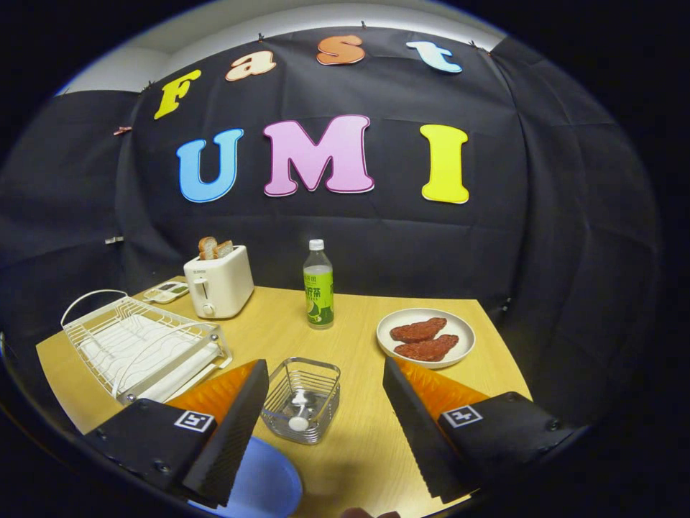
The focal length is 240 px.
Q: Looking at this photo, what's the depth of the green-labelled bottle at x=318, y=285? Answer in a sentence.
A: The depth at the green-labelled bottle at x=318, y=285 is 459 millimetres.
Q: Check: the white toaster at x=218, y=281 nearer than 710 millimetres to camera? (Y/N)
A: Y
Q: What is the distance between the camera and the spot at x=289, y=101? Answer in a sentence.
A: The distance from the camera to the spot at x=289, y=101 is 609 millimetres.
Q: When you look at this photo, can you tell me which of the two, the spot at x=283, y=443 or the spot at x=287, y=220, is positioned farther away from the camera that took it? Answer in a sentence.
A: Between the spot at x=283, y=443 and the spot at x=287, y=220, the one lying at greater depth is the spot at x=287, y=220.
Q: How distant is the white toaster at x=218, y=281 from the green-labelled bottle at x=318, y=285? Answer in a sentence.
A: The distance separating the green-labelled bottle at x=318, y=285 and the white toaster at x=218, y=281 is roughly 238 millimetres.
